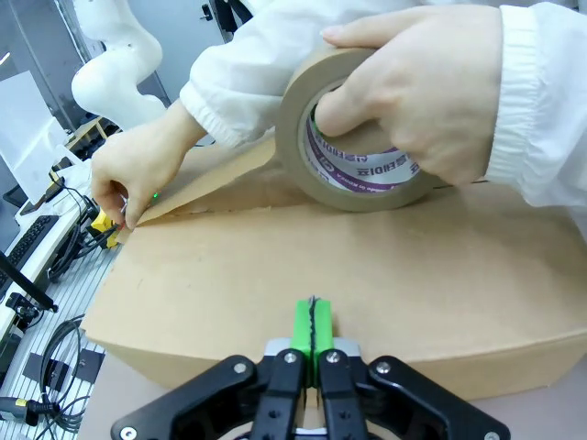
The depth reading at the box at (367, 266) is 18 centimeters.
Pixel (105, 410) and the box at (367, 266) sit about 32 centimeters from each other.
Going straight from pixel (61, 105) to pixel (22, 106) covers 173 centimeters.
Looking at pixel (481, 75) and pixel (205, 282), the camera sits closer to pixel (481, 75).
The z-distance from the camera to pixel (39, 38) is 177 centimeters.
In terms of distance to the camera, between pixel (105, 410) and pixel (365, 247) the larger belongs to pixel (105, 410).
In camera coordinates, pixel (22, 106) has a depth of 74 centimeters.
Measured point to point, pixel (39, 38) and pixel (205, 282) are 290 centimeters apart.
